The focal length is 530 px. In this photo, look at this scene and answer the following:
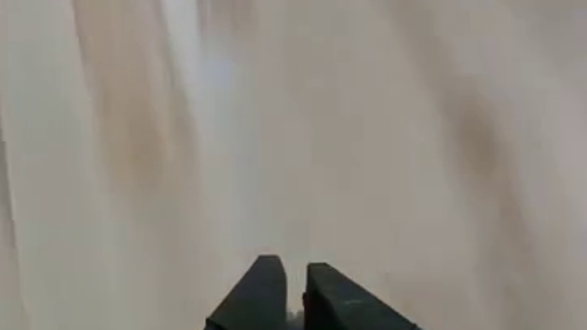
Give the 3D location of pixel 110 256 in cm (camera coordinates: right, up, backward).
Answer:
(-7.2, -3.6, -20.4)

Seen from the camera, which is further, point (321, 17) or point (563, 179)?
point (321, 17)

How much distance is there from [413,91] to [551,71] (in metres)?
0.052

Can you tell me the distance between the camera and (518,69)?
8.42 inches

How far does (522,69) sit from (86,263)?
185 mm

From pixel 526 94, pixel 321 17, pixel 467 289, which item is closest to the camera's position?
pixel 467 289

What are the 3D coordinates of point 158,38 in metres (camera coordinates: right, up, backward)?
(-0.060, 0.055, -0.235)

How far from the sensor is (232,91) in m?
0.223

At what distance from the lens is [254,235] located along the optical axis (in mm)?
202

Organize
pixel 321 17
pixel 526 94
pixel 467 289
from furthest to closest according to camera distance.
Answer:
pixel 321 17, pixel 526 94, pixel 467 289

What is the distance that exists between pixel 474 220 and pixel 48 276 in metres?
0.164

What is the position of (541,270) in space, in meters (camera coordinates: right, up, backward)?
(0.085, -0.037, -0.188)

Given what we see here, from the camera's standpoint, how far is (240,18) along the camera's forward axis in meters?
0.234

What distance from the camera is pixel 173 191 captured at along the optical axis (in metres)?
0.211

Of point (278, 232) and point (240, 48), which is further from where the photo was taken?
point (240, 48)

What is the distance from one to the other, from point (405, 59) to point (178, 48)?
95 millimetres

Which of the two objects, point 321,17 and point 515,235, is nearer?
point 515,235

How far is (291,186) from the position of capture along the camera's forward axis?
207mm

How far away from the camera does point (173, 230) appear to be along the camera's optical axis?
0.206 m

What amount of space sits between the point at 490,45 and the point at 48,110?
7.32 inches

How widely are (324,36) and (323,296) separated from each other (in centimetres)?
16.0

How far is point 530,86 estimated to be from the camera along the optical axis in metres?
0.211

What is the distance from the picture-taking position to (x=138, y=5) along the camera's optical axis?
0.794 feet
